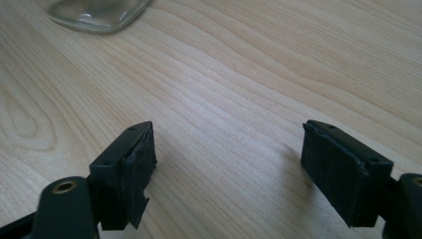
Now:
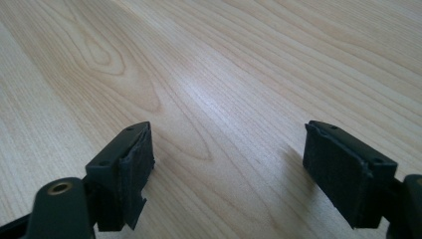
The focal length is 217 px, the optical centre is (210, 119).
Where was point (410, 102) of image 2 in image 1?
[387, 151]
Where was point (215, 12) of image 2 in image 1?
[165, 53]
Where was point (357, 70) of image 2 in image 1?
[328, 114]
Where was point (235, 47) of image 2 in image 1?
[188, 97]
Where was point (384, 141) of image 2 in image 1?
hidden
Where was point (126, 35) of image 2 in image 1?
[60, 93]
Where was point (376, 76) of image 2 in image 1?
[349, 120]
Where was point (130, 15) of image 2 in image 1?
[65, 65]
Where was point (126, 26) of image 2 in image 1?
[60, 80]
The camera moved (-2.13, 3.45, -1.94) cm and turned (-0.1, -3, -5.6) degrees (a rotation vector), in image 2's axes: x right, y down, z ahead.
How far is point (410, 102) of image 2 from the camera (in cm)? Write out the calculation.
Same point in image 1: (387, 151)
Lens distortion: small
Corrected for the turn = (387, 151) rotated by (0.1, 3, 5.6) degrees = (402, 171)
Disparity in y = 171 - 102 = 69 px
Pixels from centre = 171 - 119 = 52 px
Depth = (focal length * move down - pixels from centre * move ahead) / disparity = (217 * 3.45 - 52 * (-1.94)) / 69 = (748.65 - (-100.88)) / 69 = 849.53 / 69 = 12.3 cm
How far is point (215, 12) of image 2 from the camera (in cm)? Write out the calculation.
Same point in image 1: (165, 53)
Lens distortion: small
Corrected for the turn = (165, 53) rotated by (0.1, 3, 5.6) degrees = (183, 50)
Disparity in y = 50 - 12 = 38 px
Pixels from centre = 50 - 119 = -69 px
Depth = (focal length * move down - pixels from centre * move ahead) / disparity = (217 * 3.45 - (-69) * (-1.94)) / 38 = (748.65 - 133.86) / 38 = 614.79 / 38 = 16.2 cm
